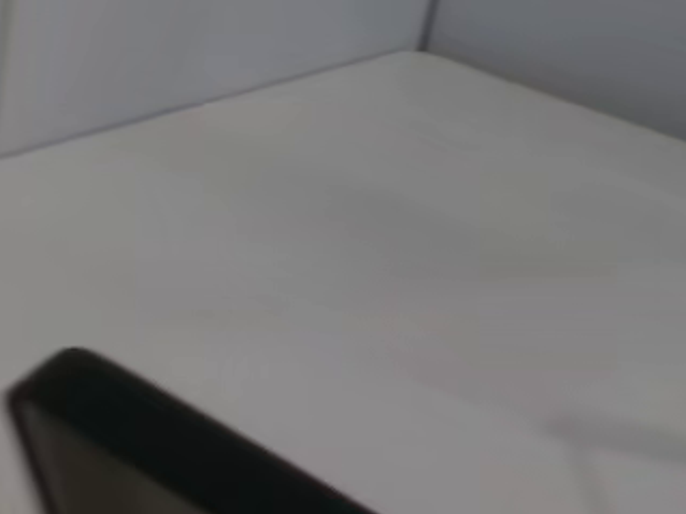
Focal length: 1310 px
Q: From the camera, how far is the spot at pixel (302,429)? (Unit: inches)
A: Approximately 15.9 in.
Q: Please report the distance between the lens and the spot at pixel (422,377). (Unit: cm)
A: I'd estimate 44.6 cm.
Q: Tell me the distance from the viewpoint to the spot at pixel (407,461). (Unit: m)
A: The camera is 0.397 m from the spot at pixel (407,461).
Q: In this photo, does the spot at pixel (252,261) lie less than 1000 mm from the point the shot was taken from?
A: yes
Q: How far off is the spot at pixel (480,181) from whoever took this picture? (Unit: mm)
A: Around 647 mm.
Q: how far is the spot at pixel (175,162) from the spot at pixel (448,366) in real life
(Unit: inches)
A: ~7.3 in
